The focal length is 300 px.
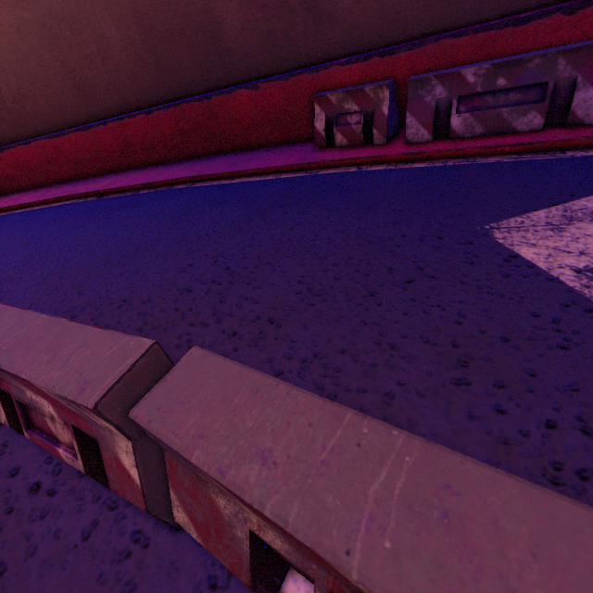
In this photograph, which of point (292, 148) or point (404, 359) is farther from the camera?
point (292, 148)

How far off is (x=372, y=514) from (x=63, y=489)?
1986mm

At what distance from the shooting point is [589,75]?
3.71m

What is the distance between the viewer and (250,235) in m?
3.82

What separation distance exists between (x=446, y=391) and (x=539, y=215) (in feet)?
7.43

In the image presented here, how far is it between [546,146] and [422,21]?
10.9 feet

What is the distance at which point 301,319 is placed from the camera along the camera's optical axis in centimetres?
241

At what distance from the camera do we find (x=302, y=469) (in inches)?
27.8

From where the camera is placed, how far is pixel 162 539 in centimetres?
142

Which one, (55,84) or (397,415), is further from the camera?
(55,84)

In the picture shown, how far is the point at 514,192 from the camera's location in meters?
3.26

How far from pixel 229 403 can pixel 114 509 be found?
1307 millimetres

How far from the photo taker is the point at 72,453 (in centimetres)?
148

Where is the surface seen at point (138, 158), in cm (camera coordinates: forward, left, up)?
(838, 447, 389)

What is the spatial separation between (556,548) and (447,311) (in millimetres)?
1773

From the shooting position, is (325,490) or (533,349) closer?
(325,490)

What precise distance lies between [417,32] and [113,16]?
6.75 metres

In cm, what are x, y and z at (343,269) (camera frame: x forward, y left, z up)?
(282, -45, 26)

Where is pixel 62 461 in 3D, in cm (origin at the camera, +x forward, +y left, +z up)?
(186, 147, -104)

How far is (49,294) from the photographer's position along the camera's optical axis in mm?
3746

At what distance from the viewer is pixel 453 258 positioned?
2.59 m

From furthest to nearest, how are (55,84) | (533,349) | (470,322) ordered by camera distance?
(55,84) → (470,322) → (533,349)

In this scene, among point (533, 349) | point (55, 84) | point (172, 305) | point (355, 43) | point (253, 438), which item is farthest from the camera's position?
point (55, 84)
